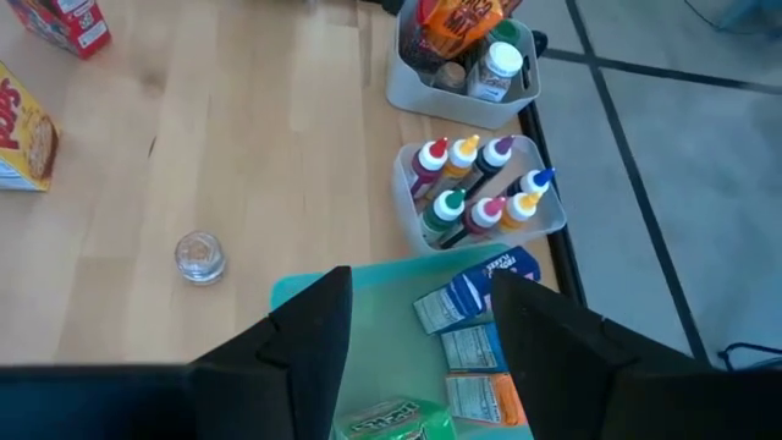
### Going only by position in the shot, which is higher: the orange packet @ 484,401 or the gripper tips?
In the shot, the gripper tips appear higher than the orange packet @ 484,401.

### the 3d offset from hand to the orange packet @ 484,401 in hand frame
Head 70 millimeters to the right, 207 millimeters down and 162 millimeters forward.

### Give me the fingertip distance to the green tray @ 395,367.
I estimate 329 millimeters.

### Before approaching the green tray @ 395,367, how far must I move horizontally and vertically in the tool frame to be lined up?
To line the gripper up with the green tray @ 395,367 in its own frame, it should move 5 millimeters to the left and 233 millimeters down.

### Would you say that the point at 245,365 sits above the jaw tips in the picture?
No.

